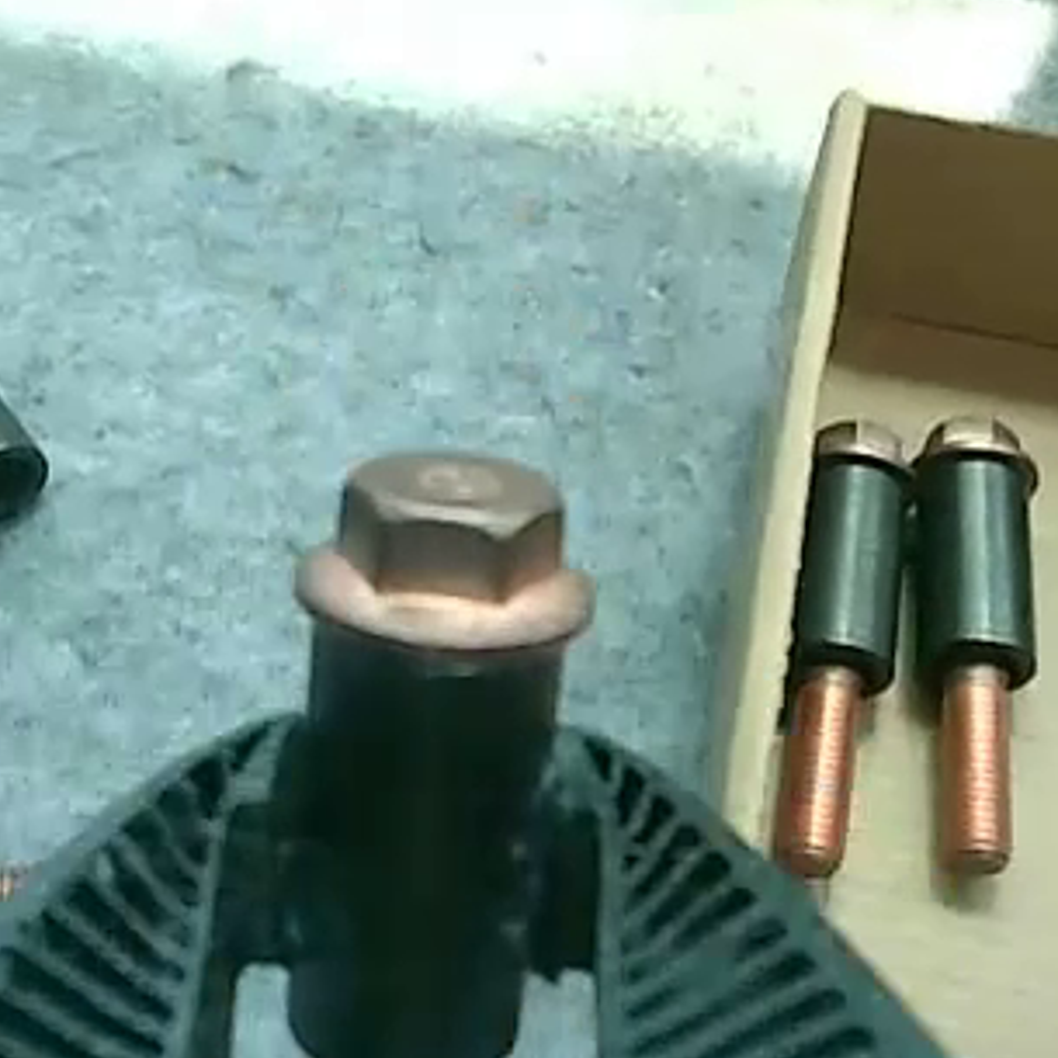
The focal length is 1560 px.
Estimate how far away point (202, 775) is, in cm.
11.1
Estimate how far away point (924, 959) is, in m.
0.220
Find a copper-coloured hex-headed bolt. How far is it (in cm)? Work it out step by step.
Location: (969, 476)
Edge pixels: (976, 417), (976, 875)
Size in pixels = 875 - 417 = 458 px
Physical size: about 7.4 cm
Distance from the camera = focal length * physical size / size in pixels = 1560 * 7.4 / 458 = 25.2 cm
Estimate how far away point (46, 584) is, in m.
0.251
